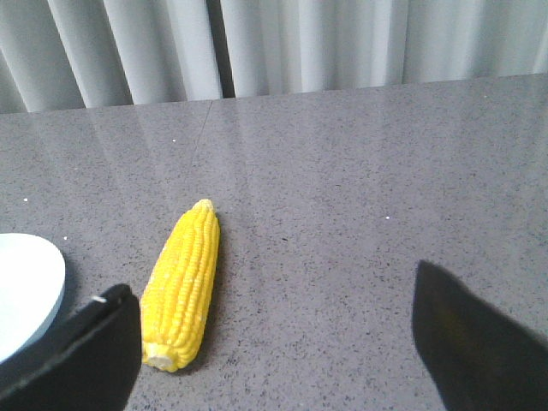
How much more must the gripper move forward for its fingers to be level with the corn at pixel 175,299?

0.162 metres

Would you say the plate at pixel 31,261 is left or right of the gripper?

left

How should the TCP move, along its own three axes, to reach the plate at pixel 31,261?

0.235 metres to the left, 0.131 metres down, 0.260 metres forward

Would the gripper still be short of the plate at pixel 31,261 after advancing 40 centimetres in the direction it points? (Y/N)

N

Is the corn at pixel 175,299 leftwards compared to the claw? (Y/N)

Y

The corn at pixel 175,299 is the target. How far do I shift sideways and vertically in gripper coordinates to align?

0.073 metres to the left, 0.107 metres down

